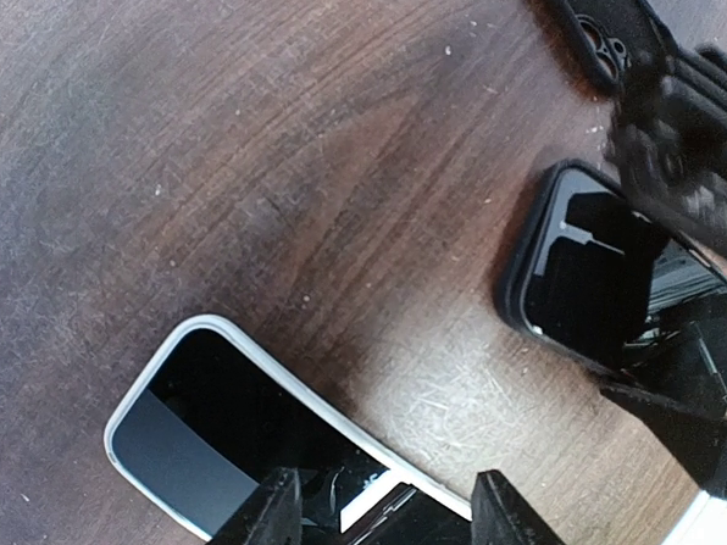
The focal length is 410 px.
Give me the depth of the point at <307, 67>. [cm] 14.9 cm
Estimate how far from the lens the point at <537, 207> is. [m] 0.147 m
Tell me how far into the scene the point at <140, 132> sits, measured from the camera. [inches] 5.6 in
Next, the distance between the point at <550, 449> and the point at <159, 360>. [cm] 16.0 cm
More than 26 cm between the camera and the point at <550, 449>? No
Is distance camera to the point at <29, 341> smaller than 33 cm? Yes
